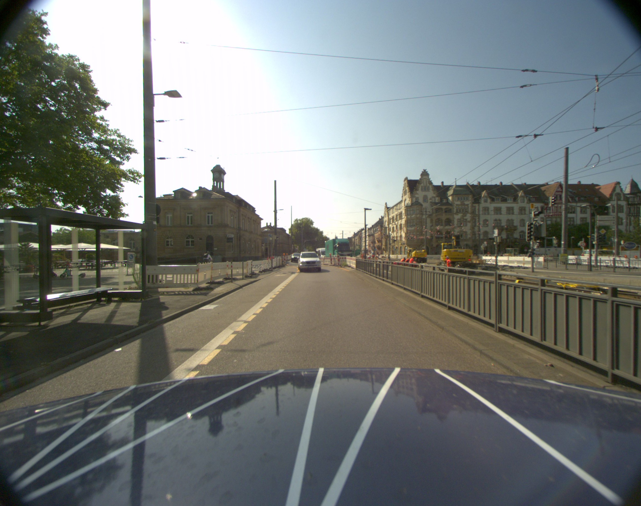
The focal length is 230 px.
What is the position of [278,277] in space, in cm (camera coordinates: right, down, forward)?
(-323, 160, 1662)

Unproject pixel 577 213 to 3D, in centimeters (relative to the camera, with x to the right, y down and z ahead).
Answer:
(7381, -1205, 6491)

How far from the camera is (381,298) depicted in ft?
26.1

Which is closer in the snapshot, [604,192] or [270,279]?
[270,279]

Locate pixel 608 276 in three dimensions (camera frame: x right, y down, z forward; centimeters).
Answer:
(1695, 126, 1332)

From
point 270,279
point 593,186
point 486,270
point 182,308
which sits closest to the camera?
point 182,308

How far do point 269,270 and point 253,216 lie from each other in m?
31.2

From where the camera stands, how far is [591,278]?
12.8 metres

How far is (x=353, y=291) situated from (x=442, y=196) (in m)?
67.7

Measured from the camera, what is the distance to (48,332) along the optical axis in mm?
4791

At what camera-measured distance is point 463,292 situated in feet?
14.6

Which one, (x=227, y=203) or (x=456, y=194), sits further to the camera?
(x=456, y=194)

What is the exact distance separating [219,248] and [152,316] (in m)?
32.5

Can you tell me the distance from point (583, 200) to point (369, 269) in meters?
90.6

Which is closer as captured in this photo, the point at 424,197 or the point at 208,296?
the point at 208,296

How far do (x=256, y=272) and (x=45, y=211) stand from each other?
22969mm

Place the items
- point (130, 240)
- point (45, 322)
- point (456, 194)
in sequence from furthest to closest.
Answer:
point (456, 194)
point (130, 240)
point (45, 322)

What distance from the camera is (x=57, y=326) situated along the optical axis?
203 inches

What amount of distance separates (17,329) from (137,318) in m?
1.88

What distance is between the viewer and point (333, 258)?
28.4 metres

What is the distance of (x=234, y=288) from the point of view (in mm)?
10948

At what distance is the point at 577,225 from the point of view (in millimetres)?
64835

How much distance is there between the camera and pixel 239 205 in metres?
40.7
